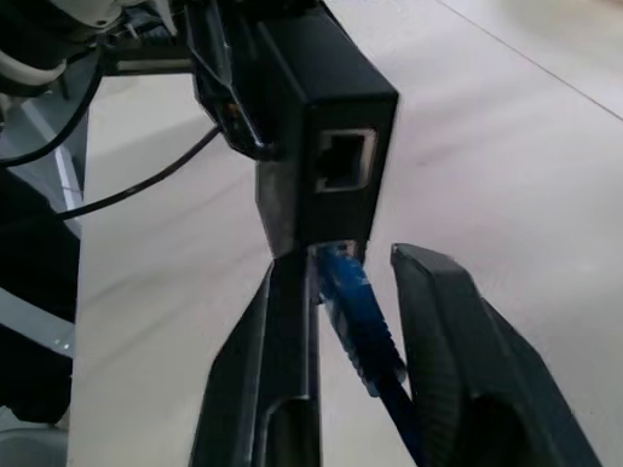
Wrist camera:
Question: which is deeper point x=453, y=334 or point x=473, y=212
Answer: Point x=473, y=212

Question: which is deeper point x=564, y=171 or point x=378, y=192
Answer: Point x=564, y=171

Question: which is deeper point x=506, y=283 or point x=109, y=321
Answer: Point x=109, y=321

